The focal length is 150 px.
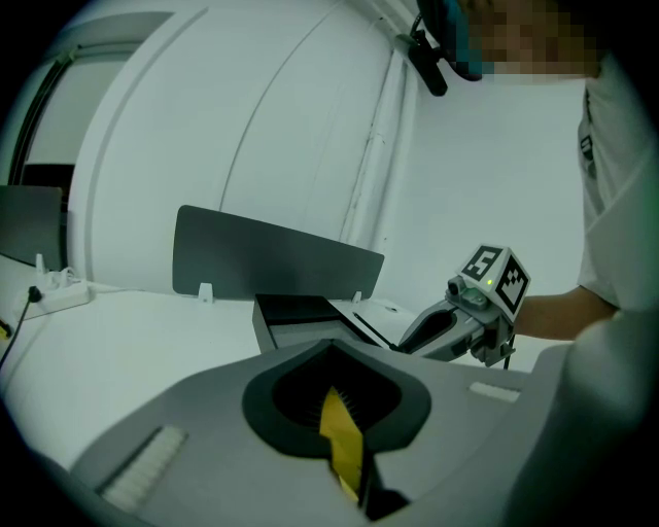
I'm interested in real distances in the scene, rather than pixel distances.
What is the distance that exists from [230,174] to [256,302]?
0.414 metres

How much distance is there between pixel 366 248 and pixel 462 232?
1.694 feet

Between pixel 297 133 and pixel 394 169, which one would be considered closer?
pixel 297 133

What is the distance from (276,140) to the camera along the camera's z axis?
455 mm

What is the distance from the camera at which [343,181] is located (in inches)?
25.61

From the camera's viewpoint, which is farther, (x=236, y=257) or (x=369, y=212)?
(x=369, y=212)

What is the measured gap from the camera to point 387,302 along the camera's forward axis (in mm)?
858

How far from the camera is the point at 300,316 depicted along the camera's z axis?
326 mm

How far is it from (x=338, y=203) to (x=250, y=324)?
57.7 cm

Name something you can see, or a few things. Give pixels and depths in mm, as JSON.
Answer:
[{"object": "cabinet", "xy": [300, 310], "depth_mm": 354}]

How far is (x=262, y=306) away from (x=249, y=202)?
36.0 cm

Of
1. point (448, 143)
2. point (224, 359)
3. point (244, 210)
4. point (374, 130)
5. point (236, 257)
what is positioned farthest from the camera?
point (448, 143)

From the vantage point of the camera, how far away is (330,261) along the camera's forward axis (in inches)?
22.27

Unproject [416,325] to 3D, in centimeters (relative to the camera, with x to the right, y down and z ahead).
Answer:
(12.9, 9.4, 20.5)

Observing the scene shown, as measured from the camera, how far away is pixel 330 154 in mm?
579

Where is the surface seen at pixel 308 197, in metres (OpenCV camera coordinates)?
(-0.086, -0.260, 0.585)

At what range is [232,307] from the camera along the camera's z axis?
1.275 feet

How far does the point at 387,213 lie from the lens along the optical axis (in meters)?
0.765
